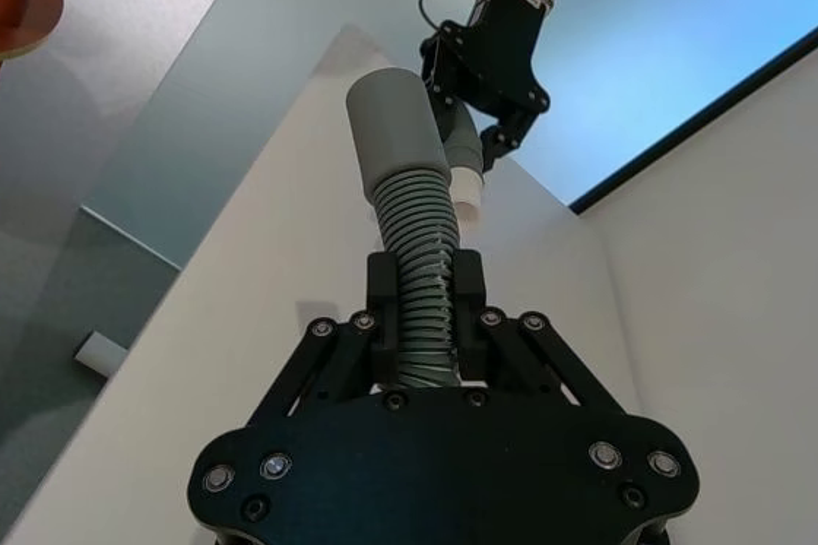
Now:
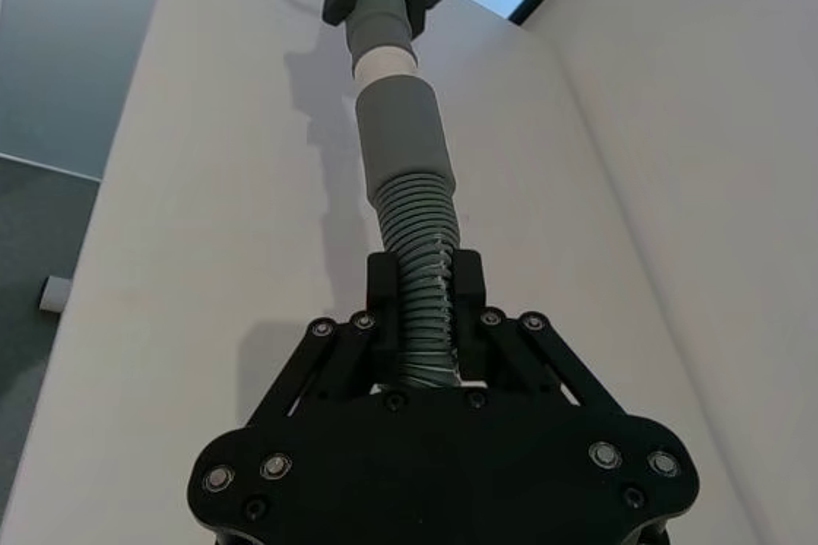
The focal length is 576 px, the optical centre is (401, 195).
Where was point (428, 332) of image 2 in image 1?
moved
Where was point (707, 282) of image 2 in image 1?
[714, 488]
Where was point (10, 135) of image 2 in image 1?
[111, 200]
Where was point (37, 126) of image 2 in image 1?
[135, 198]
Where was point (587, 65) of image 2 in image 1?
[632, 259]
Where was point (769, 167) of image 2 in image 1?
[786, 385]
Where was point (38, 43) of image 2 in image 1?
[166, 131]
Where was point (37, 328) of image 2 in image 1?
[66, 375]
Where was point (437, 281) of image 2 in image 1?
moved
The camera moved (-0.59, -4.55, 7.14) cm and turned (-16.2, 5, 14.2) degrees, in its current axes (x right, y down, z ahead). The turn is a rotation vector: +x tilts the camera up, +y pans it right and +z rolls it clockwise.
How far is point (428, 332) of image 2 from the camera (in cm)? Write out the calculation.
In image 1: it moved, so can't triangulate
Depth by eye ~ 15.9 cm
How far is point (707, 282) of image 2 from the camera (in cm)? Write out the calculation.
In image 1: (714, 488)
Lens distortion: small
Corrected for the turn = (714, 488) rotated by (16.2, -5, -14.2) degrees = (667, 231)
Shift in y = 231 - 282 = -51 px
Pixels from centre = 231 - 195 = 36 px
Depth = (focal length * move down - pixels from centre * move ahead) / shift = (576 * (-4.55) - 36 * 7.14) / (-51) = (-2620.8 - 257.04) / (-51) = -2877.84 / (-51) = 56.4 cm
